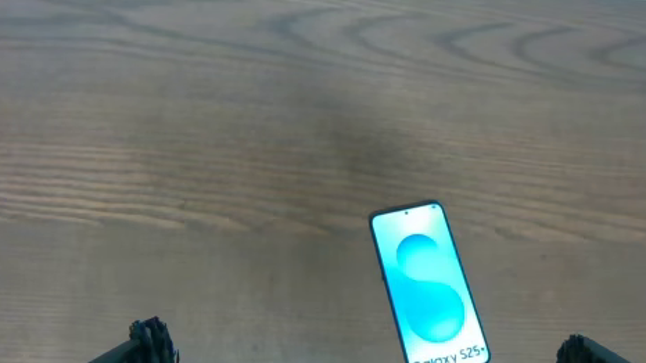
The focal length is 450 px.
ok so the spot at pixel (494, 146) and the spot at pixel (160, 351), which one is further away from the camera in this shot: spot at pixel (494, 146)
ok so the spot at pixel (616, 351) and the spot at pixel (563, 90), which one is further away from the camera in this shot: spot at pixel (563, 90)
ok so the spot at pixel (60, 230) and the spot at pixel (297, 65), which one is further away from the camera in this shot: spot at pixel (297, 65)
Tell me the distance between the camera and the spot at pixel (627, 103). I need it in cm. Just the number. 51.2
